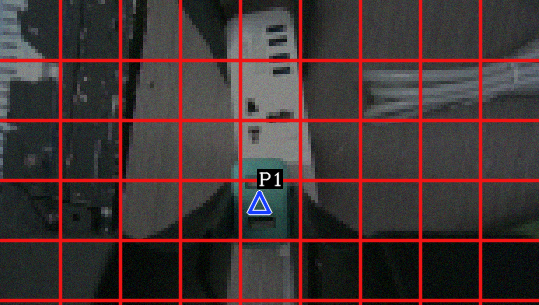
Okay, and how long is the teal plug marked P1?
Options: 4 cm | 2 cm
4 cm

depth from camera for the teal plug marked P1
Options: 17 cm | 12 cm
12 cm

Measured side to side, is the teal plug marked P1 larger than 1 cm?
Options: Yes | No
Yes

